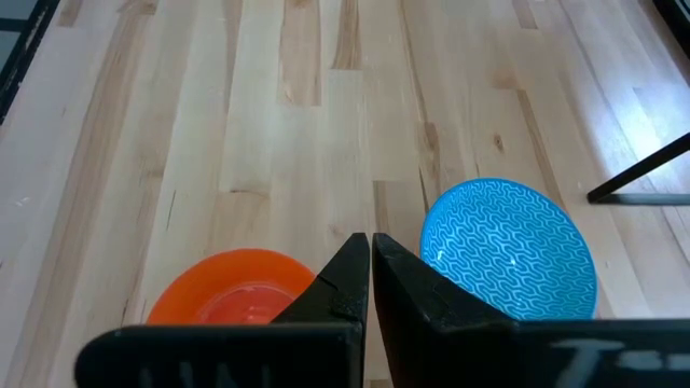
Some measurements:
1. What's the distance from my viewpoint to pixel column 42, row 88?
32.1 cm.
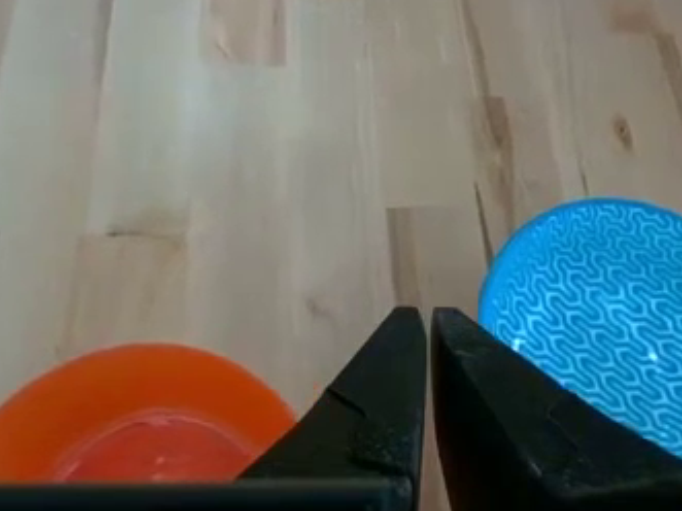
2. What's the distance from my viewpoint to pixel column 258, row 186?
30.8 cm.
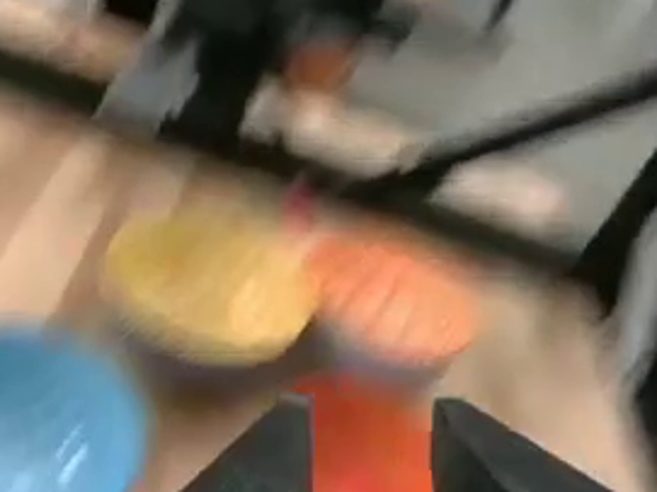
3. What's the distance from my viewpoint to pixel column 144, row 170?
61.9 cm.
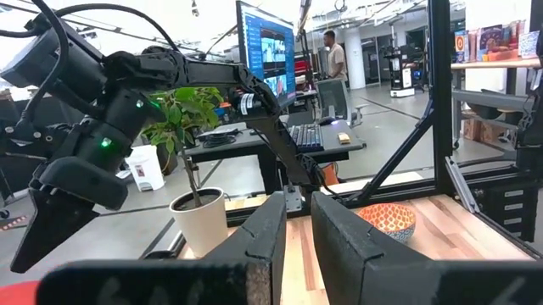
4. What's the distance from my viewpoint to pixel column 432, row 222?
64.8 cm.
